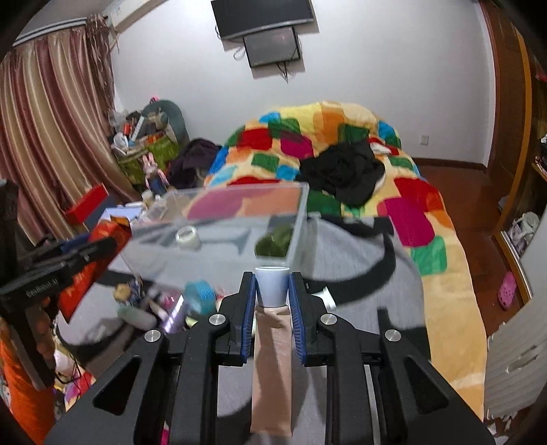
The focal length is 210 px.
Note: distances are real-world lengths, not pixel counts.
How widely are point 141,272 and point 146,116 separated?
1.920 m

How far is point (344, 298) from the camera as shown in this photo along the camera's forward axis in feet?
0.708

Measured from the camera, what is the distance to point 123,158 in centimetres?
155.6

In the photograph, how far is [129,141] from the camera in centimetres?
154.7

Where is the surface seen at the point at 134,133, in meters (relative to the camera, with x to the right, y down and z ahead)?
(-1.242, -0.865, 1.522)

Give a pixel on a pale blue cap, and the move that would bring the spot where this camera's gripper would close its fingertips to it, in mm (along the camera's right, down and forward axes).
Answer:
(272, 286), offset (1, -5, -18)

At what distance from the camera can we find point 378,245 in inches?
10.21

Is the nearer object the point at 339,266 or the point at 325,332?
the point at 325,332

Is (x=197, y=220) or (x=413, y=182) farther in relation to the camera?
(x=413, y=182)

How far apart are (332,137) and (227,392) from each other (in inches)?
35.32

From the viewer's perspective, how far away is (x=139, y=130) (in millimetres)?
1514

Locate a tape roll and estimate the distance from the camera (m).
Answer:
[188,237], 0.315 m

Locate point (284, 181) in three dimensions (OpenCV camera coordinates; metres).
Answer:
(0.048, -0.141, 0.641)

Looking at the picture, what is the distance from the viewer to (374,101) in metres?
1.328

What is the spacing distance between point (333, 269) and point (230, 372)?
170mm

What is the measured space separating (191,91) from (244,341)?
2018mm

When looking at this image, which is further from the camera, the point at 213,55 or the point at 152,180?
the point at 213,55

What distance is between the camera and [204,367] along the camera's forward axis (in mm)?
50

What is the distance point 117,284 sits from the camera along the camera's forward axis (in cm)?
28.2
